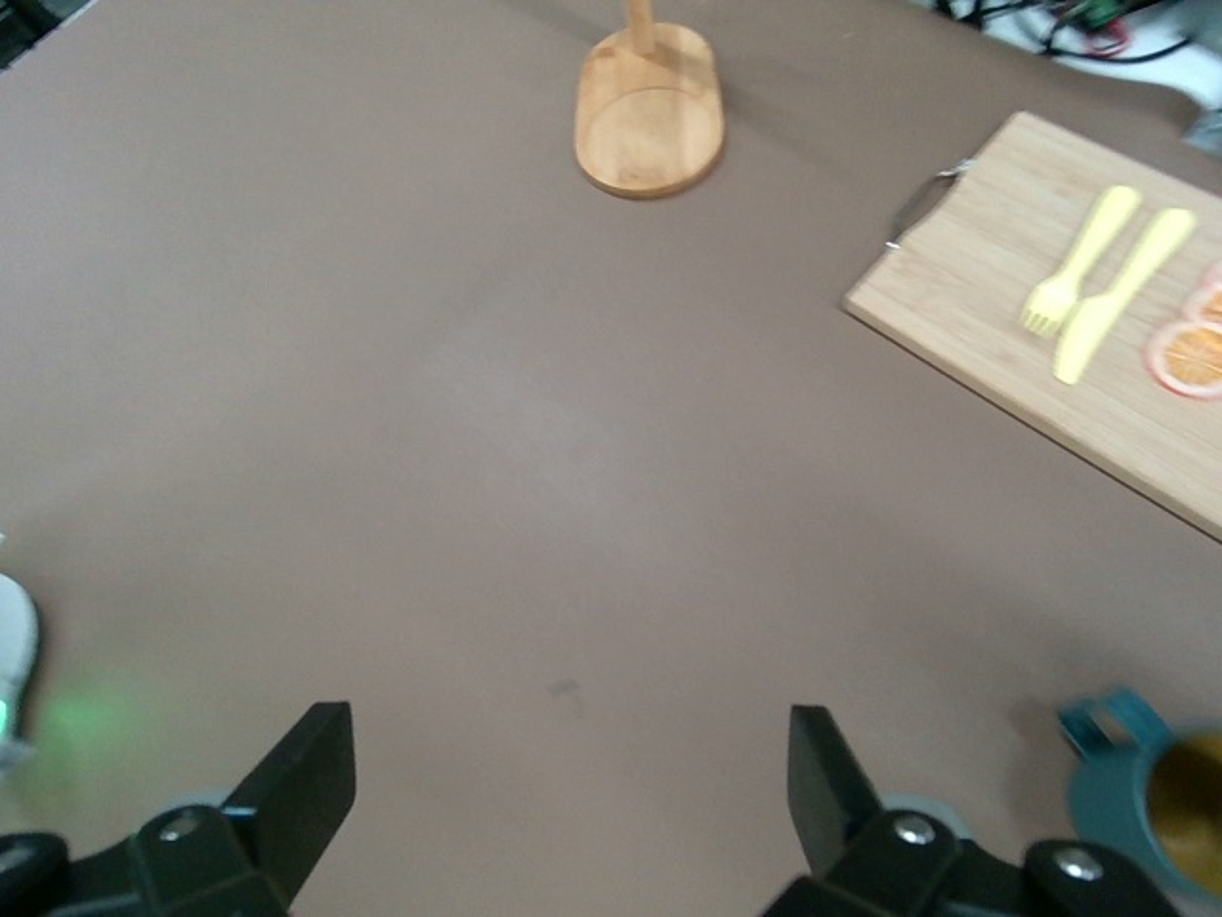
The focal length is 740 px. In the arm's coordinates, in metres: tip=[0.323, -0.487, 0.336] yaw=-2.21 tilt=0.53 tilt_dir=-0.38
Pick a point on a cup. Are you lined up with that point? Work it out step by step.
Cup: pixel (1121, 772)
Spot straight below the gripper: (682, 778)
Error right in the image ~ 0.236 m
Error up in the image ~ -0.003 m
Image right, in the arm's axes = (cos(yaw), sin(yaw)) = (cos(-2.21), sin(-2.21)) = (-0.597, -0.803)
Image up, in the arm's axes = (-sin(yaw), cos(yaw)) = (0.803, -0.597)
Move = error right * image right + error up * image up = 0.236 * (-0.597, -0.803) + (-0.003) * (0.803, -0.597) = (-0.143, -0.188) m
Goal = tip + move = (0.323, -0.487) + (-0.143, -0.188) = (0.180, -0.675) m
Distance to move = sqrt((-0.143)**2 + (-0.188)**2) = 0.236 m
Lined up (within 0.02 m)? 0.236 >= 0.02, so no
